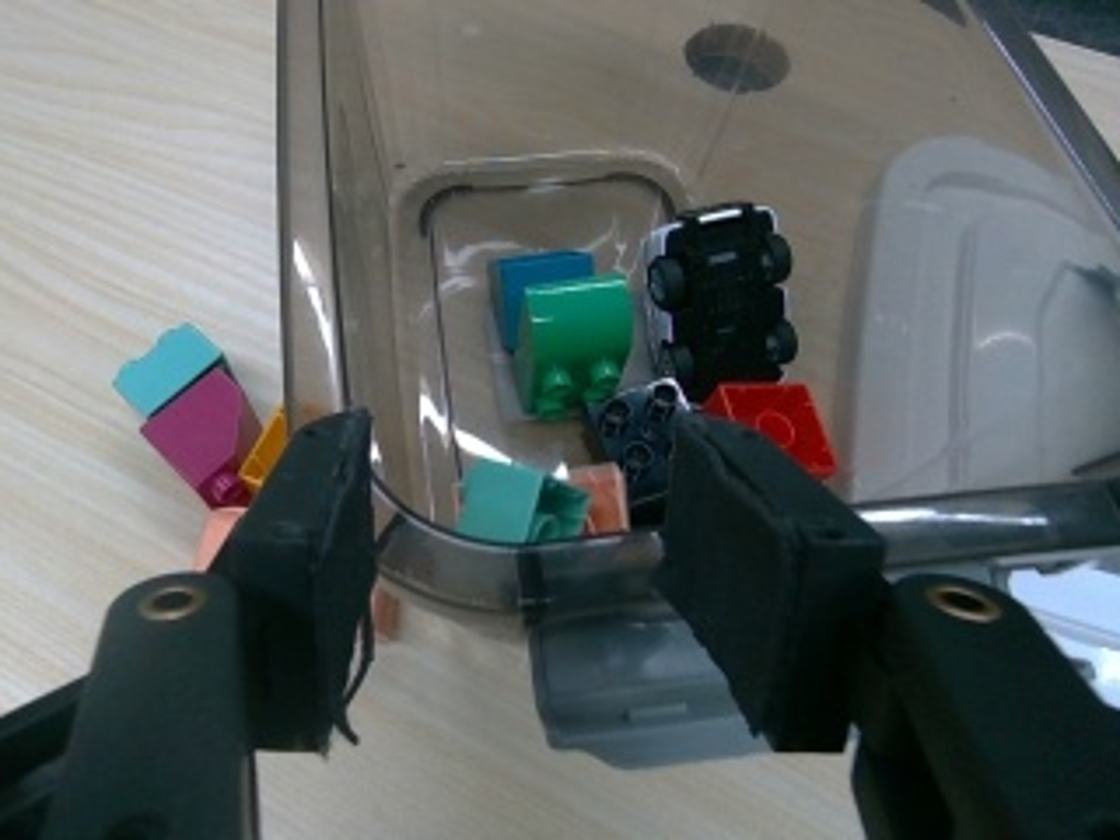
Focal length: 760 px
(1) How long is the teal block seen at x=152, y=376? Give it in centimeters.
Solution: around 3.0 cm
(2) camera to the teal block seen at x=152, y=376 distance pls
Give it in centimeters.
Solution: around 24.2 cm
